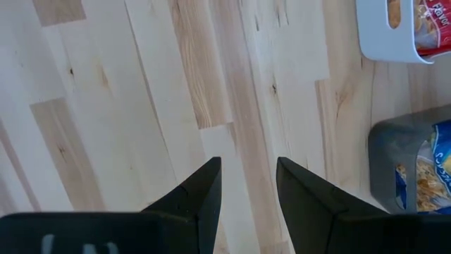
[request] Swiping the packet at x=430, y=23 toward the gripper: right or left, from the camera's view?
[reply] left
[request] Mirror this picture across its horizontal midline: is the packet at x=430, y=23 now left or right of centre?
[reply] right
